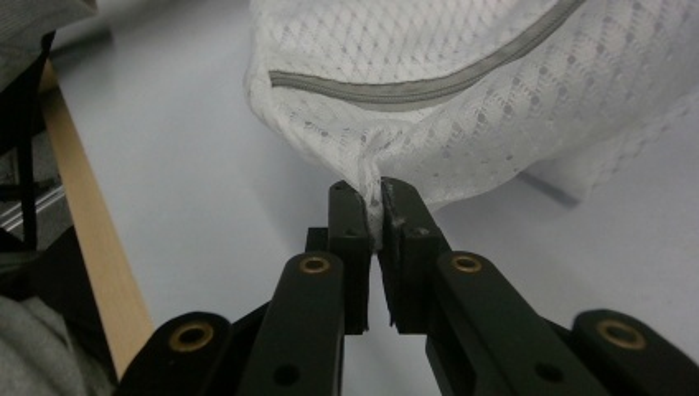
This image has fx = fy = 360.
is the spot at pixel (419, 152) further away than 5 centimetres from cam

yes

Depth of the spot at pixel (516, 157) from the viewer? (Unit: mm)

138 millimetres

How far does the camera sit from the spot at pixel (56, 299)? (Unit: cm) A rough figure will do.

22 centimetres

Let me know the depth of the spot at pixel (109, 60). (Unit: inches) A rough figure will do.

11 inches

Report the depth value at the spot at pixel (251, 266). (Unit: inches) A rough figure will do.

7 inches

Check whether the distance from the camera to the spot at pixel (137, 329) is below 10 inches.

yes

